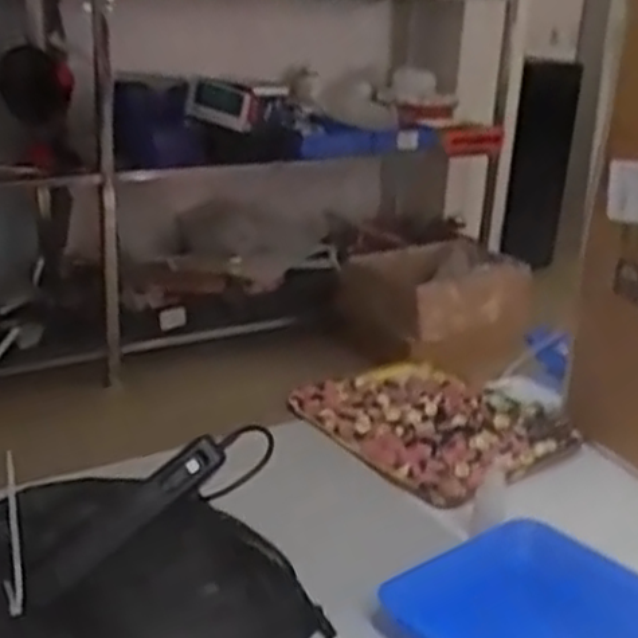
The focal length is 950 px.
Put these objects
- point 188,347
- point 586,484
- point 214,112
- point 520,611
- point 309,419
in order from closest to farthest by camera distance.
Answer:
point 520,611
point 586,484
point 309,419
point 214,112
point 188,347

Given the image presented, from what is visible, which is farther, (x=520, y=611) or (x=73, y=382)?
(x=73, y=382)

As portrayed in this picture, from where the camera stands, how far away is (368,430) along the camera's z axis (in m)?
0.891

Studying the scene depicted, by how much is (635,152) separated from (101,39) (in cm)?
199.0

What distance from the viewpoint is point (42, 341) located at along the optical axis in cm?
249.7

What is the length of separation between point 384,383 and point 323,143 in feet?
6.721

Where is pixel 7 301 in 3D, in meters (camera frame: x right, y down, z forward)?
(-0.803, -0.044, 2.439)

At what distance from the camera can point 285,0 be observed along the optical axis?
8.983 ft

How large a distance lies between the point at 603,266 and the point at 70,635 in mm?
555

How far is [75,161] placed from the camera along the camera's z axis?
2298 mm

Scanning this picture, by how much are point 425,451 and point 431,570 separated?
19.0 cm

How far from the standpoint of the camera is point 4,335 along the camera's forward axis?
2.428m

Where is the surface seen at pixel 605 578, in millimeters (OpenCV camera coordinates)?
(206, 187, 674)

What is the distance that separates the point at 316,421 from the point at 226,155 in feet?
5.795

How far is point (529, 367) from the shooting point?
105.6cm

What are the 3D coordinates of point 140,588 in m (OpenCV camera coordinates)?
(-0.111, 0.168, 0.582)

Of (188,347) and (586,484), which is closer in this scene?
(586,484)

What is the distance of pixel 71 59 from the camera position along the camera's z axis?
8.162 feet

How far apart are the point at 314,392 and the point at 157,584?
1.259ft

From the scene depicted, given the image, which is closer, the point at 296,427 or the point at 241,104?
the point at 296,427

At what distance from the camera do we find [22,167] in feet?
7.434

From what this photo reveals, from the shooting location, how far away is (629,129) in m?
0.807

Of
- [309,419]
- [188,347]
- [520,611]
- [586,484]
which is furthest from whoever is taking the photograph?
[188,347]
